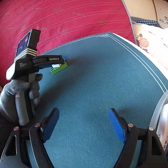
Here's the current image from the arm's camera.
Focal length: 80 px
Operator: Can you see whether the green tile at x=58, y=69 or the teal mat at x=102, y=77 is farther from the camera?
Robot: the green tile
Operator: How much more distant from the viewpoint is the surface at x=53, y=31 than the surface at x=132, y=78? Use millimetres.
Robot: 342 mm
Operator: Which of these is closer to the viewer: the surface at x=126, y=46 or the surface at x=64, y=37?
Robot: the surface at x=126, y=46
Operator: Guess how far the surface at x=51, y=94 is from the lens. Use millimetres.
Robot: 209 mm
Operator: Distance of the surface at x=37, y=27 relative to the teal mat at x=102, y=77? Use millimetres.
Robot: 687 mm
